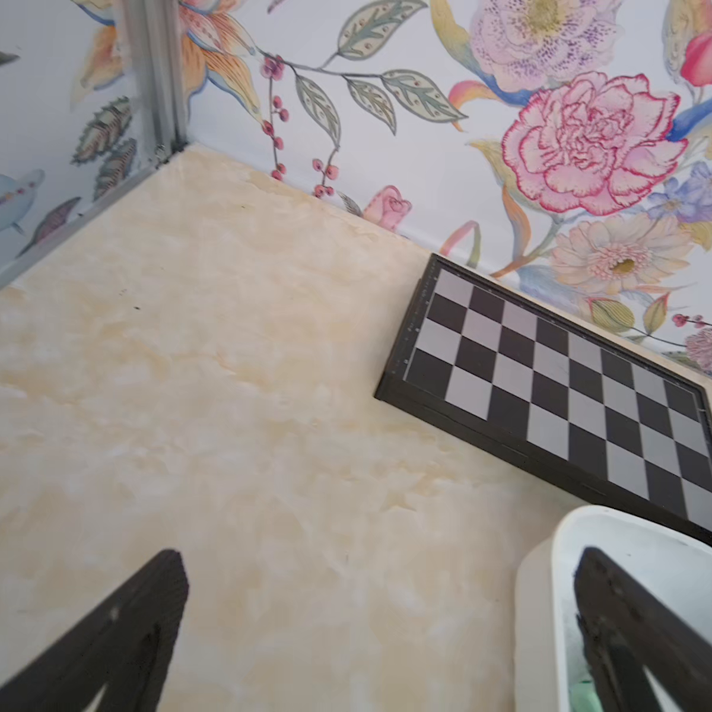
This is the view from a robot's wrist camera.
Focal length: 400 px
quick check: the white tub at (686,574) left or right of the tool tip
right
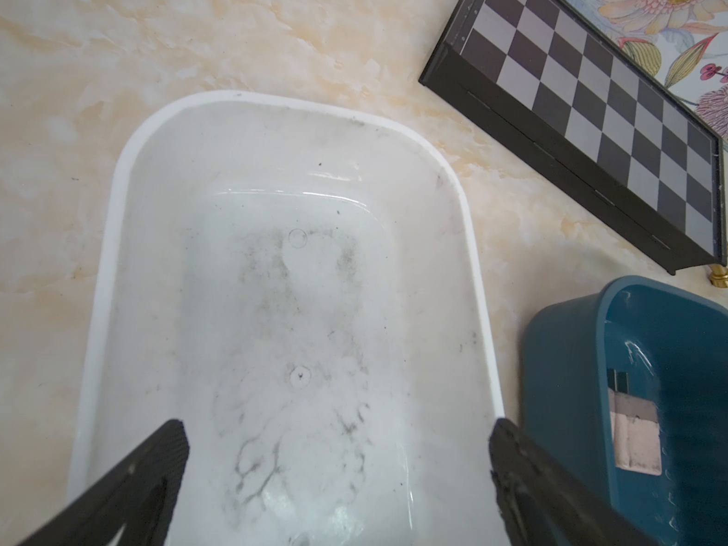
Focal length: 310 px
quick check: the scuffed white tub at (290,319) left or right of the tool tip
left
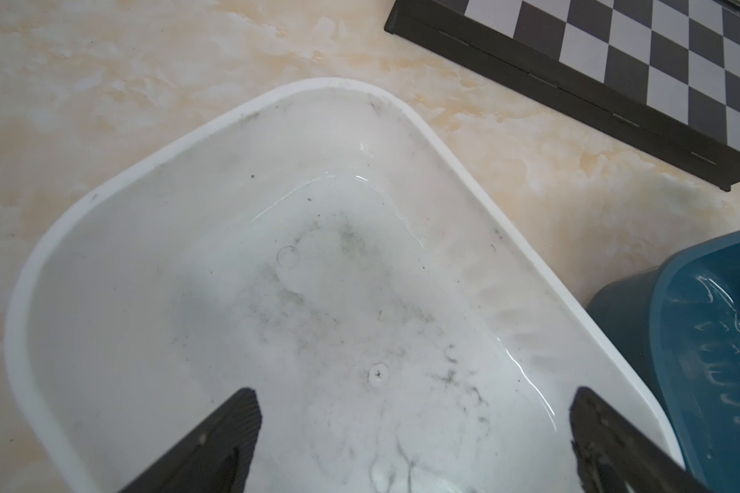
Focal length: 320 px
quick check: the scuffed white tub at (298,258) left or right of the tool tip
left
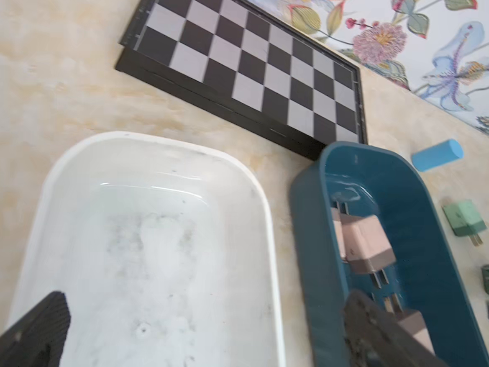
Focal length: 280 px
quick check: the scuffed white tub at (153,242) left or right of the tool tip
left
